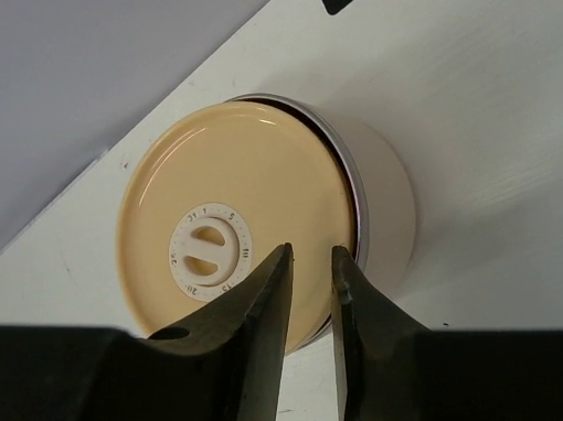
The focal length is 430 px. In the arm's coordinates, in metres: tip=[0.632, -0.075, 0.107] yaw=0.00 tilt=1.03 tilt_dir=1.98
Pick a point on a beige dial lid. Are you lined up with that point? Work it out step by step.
Beige dial lid: at (238, 180)
Spot straight below the gripper: (388, 246)
Offset right in the image ≈ -0.045 m
Offset up in the image ≈ 0.028 m
Image right, in the arm's axes = (cos(yaw), sin(yaw)) = (cos(0.00), sin(0.00)) = (1.000, 0.000)
Image up, in the arm's axes = (-sin(yaw), cos(yaw)) = (0.000, 1.000)
Move = offset right × image right + offset up × image up = -0.045 × (1.000, 0.000) + 0.028 × (0.000, 1.000) = (-0.045, 0.028) m
Target = tip + move = (0.632, -0.075) + (-0.045, 0.028) = (0.587, -0.047) m
Length of the move = √((-0.045)² + 0.028²) = 0.053 m
Lined up (within 0.02 m)? 0.053 ≥ 0.02, so no
